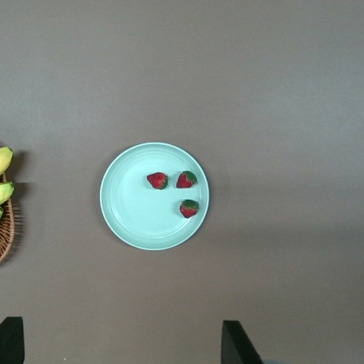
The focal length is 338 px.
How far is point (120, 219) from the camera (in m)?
0.64
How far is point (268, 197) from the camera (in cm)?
64.2
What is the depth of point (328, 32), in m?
0.58
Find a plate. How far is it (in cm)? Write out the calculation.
Position in the image: (142, 226)
Edge pixels: (99, 196), (209, 196)
Apparent size = 209 - 99 = 110 px
Real size: about 20.2 cm
Depth = focal length * real size / apparent size = 338 * 20.2 / 110 = 62.1 cm
